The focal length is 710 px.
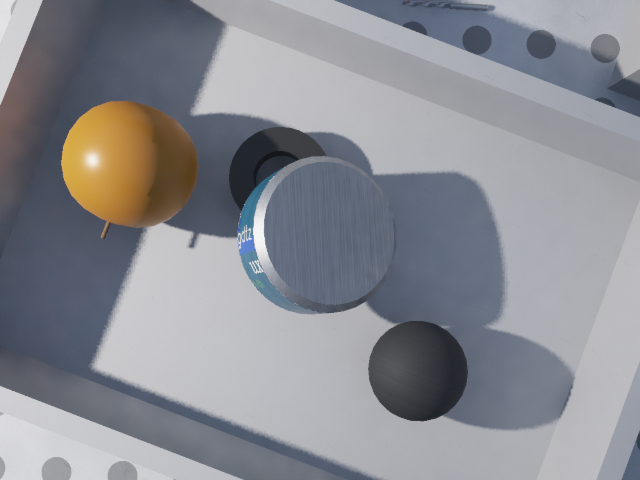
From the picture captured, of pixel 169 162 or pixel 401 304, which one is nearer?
pixel 169 162

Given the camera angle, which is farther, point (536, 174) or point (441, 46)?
point (536, 174)

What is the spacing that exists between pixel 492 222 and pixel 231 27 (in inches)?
7.98

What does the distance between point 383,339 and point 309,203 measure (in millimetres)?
90

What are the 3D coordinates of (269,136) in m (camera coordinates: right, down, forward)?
(-0.030, -0.061, 0.421)

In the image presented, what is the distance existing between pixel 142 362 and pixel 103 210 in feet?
0.350

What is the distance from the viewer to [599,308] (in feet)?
1.440

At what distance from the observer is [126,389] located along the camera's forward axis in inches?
17.10

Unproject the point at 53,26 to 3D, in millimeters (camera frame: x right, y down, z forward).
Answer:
(-147, -118, 392)

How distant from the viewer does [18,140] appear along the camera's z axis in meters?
0.402

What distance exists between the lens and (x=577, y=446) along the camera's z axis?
39.8 centimetres

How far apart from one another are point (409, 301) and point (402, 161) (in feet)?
0.285

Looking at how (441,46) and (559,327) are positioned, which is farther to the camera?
(559,327)

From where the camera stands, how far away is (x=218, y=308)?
43.7 centimetres

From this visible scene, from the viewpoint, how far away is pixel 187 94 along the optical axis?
0.441 metres

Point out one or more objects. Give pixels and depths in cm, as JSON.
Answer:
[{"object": "ball", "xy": [418, 371], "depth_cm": 38.1}]

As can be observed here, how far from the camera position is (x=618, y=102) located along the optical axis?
1.464 ft

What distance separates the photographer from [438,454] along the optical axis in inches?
17.12
